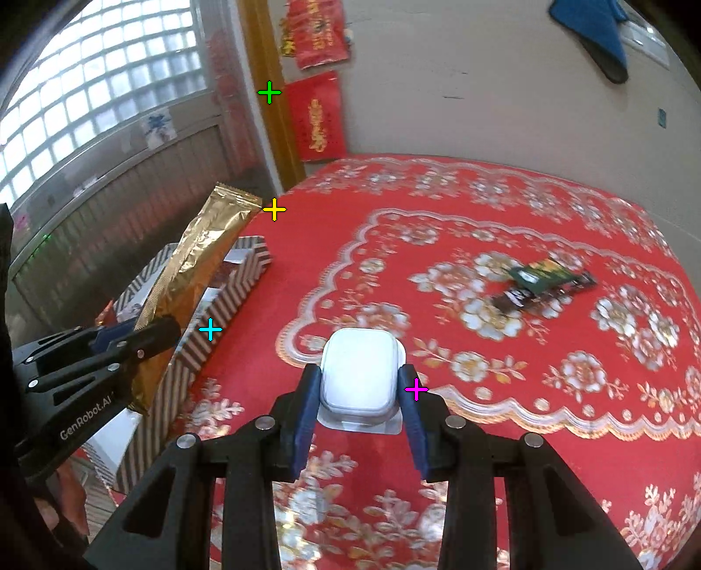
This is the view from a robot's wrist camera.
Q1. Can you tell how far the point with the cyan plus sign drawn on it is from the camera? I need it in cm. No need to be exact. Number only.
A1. 24

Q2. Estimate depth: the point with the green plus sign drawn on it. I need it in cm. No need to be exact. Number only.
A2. 55

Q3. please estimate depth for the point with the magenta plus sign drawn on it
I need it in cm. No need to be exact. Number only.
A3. 10

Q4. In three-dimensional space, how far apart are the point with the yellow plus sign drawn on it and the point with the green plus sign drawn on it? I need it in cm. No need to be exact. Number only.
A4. 43

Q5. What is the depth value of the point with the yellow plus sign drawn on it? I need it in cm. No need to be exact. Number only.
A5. 46

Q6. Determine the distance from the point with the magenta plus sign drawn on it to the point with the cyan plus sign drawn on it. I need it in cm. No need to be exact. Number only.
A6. 22

